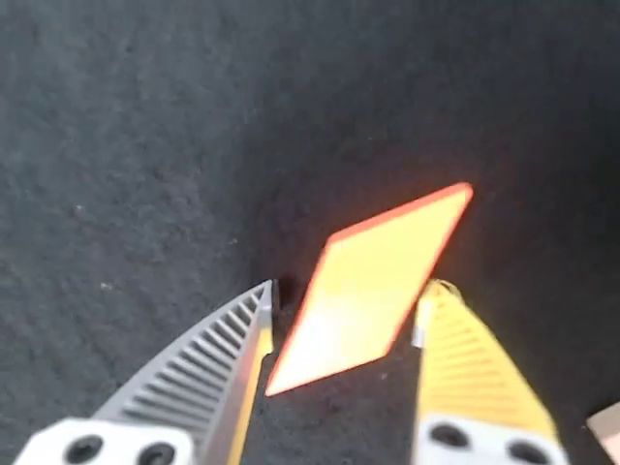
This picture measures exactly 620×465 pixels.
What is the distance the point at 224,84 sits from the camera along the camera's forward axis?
97 mm

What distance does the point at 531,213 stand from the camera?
10.4 cm

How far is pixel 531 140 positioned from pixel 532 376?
0.07m

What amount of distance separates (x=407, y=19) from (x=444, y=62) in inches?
0.46

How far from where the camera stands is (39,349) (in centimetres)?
12.2

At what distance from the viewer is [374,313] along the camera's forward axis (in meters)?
0.12

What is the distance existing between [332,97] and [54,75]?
0.06 m

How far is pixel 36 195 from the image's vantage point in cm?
10.6

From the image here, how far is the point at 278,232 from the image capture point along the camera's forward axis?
0.11m

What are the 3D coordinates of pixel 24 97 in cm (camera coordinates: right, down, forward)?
(-6.1, -2.9, 9.9)

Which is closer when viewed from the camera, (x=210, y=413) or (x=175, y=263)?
(x=210, y=413)

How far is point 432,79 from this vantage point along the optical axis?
0.311 feet

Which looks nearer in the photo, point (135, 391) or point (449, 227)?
point (135, 391)

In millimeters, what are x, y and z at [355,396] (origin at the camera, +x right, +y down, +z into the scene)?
(16, 48, 124)

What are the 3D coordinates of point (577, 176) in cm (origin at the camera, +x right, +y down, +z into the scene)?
(6.3, -1.1, 10.1)

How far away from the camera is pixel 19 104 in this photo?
3.90 inches

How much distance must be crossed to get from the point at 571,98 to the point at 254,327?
87 mm

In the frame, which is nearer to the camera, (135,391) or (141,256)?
(135,391)

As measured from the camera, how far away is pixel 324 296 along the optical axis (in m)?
0.12

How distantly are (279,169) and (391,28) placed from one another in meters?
0.04

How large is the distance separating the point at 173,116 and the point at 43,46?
3.0 centimetres
